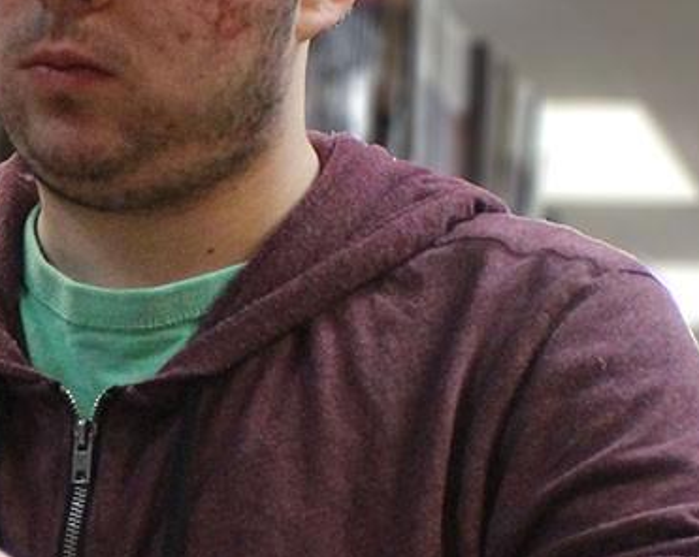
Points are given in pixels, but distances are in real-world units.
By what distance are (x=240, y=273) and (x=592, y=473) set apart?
0.89 ft

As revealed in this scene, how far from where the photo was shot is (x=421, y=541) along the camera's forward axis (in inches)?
49.2

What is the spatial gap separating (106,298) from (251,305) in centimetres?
10

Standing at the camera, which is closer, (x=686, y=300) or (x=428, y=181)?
(x=428, y=181)

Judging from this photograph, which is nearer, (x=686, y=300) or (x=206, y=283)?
(x=206, y=283)

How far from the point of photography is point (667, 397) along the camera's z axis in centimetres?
124

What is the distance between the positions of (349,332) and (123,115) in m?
0.19

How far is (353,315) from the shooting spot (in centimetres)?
134

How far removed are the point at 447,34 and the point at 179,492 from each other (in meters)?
2.19

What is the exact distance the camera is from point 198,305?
1.36m

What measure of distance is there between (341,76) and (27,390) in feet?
5.20

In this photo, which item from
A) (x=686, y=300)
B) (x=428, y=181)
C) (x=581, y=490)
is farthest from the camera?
(x=686, y=300)

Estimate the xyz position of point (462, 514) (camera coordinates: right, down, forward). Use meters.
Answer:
(0.06, 0.14, 1.27)

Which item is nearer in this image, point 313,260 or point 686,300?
point 313,260

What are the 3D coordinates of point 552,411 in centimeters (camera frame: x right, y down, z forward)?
(11, 7, 125)

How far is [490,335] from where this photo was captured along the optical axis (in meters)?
1.30

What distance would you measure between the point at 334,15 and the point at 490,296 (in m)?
0.27

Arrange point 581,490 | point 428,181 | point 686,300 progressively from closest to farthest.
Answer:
point 581,490 < point 428,181 < point 686,300

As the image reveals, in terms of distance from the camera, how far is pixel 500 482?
4.15 feet

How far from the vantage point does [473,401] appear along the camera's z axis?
4.20 ft

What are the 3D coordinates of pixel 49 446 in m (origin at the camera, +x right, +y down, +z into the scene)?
(-0.18, 0.10, 1.31)

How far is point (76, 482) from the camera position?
1.29 metres

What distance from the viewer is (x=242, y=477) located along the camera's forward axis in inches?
50.1
